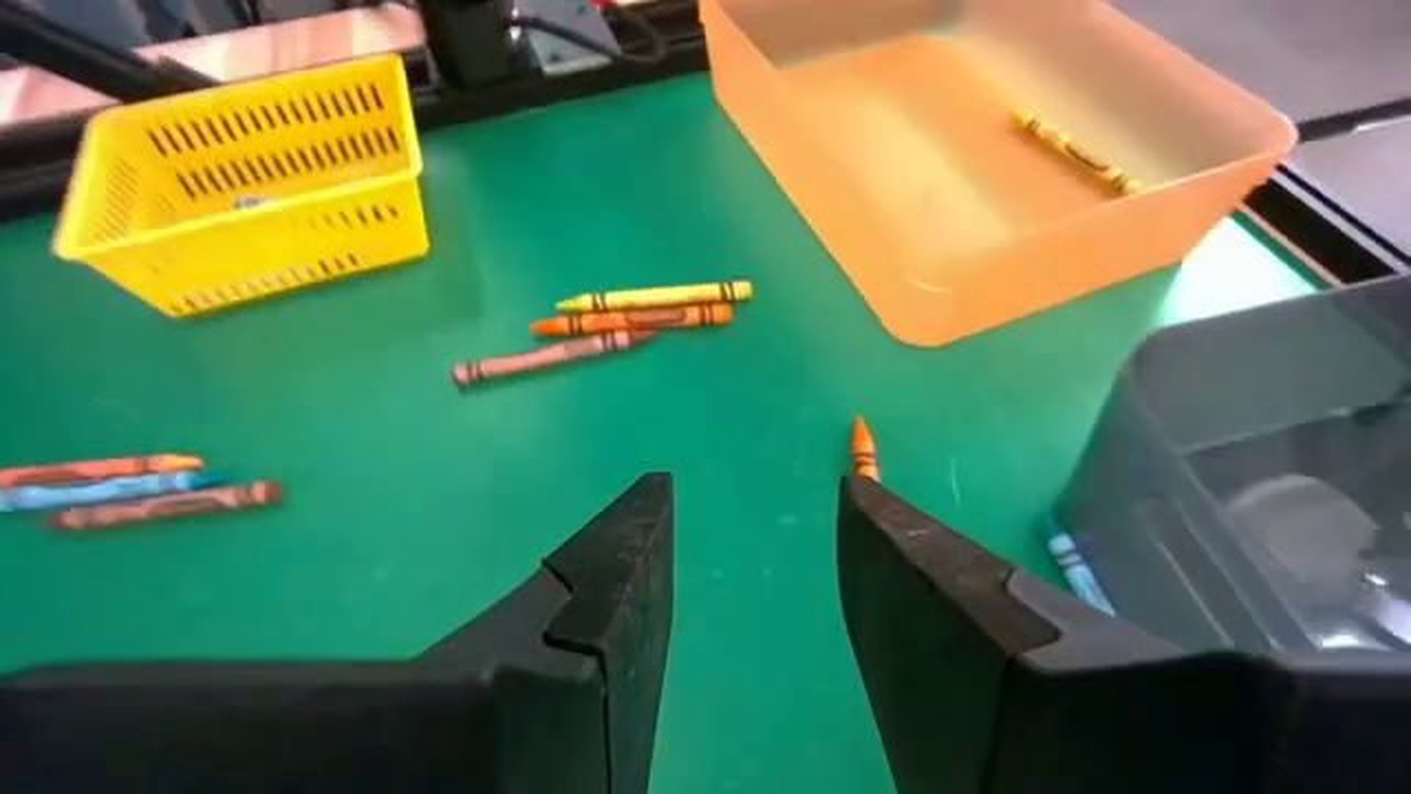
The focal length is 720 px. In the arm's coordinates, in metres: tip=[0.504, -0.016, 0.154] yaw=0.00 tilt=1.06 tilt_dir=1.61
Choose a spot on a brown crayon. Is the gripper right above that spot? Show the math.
Brown crayon: pixel (261, 492)
Going straight down, the gripper lands at: (768, 759)
Error right in the image ~ -0.197 m
Error up in the image ~ 0.094 m
Image right, in the arm's axes = (cos(yaw), sin(yaw)) = (cos(0.00), sin(0.00)) = (1.000, 0.000)
Image up, in the arm's axes = (-sin(yaw), cos(yaw)) = (0.000, 1.000)
Move = error right * image right + error up * image up = -0.197 * (1.000, 0.000) + 0.094 * (0.000, 1.000) = (-0.197, 0.094) m
Target = tip + move = (0.504, -0.016) + (-0.197, 0.094) = (0.307, 0.078) m
Length of the move = sqrt((-0.197)**2 + 0.094**2) = 0.218 m
Lined up (within 0.02 m)? 0.218 >= 0.02, so no
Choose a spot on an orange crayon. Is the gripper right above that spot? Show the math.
Orange crayon: pixel (148, 464)
Going straight down, the gripper lands at: (768, 759)
Error right in the image ~ -0.250 m
Error up in the image ~ 0.108 m
Image right, in the arm's axes = (cos(yaw), sin(yaw)) = (cos(0.00), sin(0.00)) = (1.000, 0.000)
Image up, in the arm's axes = (-sin(yaw), cos(yaw)) = (0.000, 1.000)
Move = error right * image right + error up * image up = -0.250 * (1.000, 0.000) + 0.108 * (0.000, 1.000) = (-0.250, 0.108) m
Target = tip + move = (0.504, -0.016) + (-0.250, 0.108) = (0.254, 0.092) m
Length of the move = sqrt((-0.250)**2 + 0.108**2) = 0.272 m
Lined up (within 0.02 m)? 0.272 >= 0.02, so no
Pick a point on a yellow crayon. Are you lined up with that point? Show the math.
Yellow crayon: pixel (733, 290)
Going straight down, the gripper lands at: (768, 759)
Error right in the image ~ -0.006 m
Error up in the image ~ 0.199 m
Image right, in the arm's axes = (cos(yaw), sin(yaw)) = (cos(0.00), sin(0.00)) = (1.000, 0.000)
Image up, in the arm's axes = (-sin(yaw), cos(yaw)) = (0.000, 1.000)
Move = error right * image right + error up * image up = -0.006 * (1.000, 0.000) + 0.199 * (0.000, 1.000) = (-0.006, 0.199) m
Target = tip + move = (0.504, -0.016) + (-0.006, 0.199) = (0.498, 0.183) m
Length of the move = sqrt((-0.006)**2 + 0.199**2) = 0.199 m
Lined up (within 0.02 m)? 0.199 >= 0.02, so no
